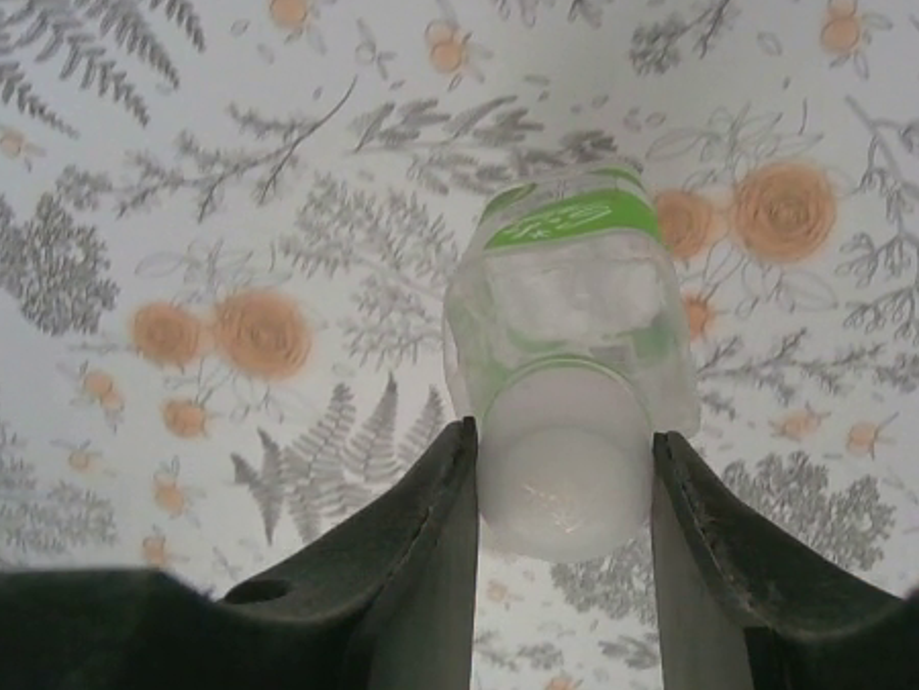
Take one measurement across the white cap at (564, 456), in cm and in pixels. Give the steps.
True size ≈ 3.4 cm
Edge pixels: (564, 364), (564, 560)
Size in the image = 560 - 364 = 196 px
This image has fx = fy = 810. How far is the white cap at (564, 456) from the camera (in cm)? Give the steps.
Depth = focal length · true size / size in the image = 810 · 3.4 / 196 = 14.1 cm
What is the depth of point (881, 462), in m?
0.34
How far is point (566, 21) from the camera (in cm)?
28.2
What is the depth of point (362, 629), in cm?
6.3
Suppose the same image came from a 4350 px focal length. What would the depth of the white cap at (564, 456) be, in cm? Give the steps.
Depth = focal length · true size / size in the image = 4350 · 3.4 / 196 = 75.5 cm
